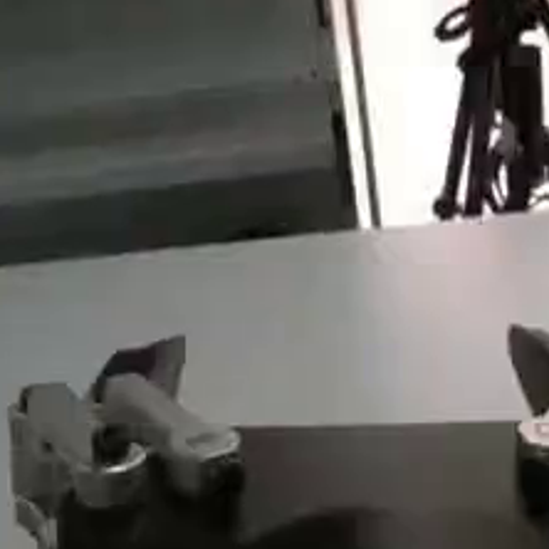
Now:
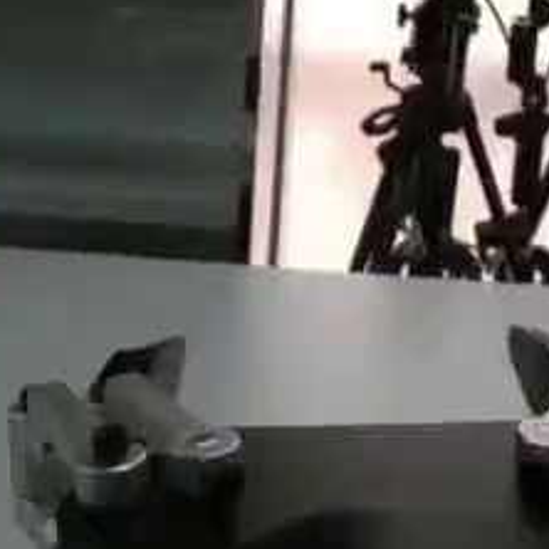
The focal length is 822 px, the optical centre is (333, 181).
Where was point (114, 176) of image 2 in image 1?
[209, 135]
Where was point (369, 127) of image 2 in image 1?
[442, 32]
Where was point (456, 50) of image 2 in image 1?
out of view
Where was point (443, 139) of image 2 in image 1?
[521, 38]
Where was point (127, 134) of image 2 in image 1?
[208, 85]
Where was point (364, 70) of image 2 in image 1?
out of view
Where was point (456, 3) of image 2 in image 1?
out of view
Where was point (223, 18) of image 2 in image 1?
out of view
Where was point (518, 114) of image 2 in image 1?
out of view
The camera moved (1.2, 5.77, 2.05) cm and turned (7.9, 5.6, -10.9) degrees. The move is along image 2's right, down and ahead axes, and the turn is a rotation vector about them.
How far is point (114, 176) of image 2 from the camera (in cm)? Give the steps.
Match in image 1: (209, 135)
Lens distortion: small
With the camera's turn undone = (209, 135) rotated by (-7.9, -5.6, 10.9) degrees = (126, 217)
Parallax in y = 217 - 176 = 41 px
Pixels from centre = 217 - 181 = 36 px
Depth = (focal length * move down - pixels from centre * move ahead) / parallax = (822 * 5.77 - 36 * 2.05) / 41 = (4742.94 - 73.8) / 41 = 4669.14 / 41 = 113.9 cm
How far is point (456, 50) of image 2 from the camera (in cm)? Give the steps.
Match in image 1: out of view, so can't triangulate
Estimated depth ~ 103.1 cm
